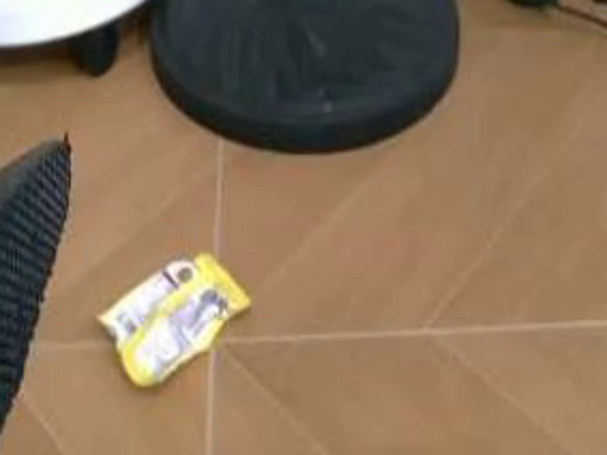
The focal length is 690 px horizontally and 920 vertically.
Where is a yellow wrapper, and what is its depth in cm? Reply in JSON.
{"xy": [166, 323], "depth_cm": 64.1}
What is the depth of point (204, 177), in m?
0.794
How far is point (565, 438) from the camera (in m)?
0.588
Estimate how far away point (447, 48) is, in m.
0.885
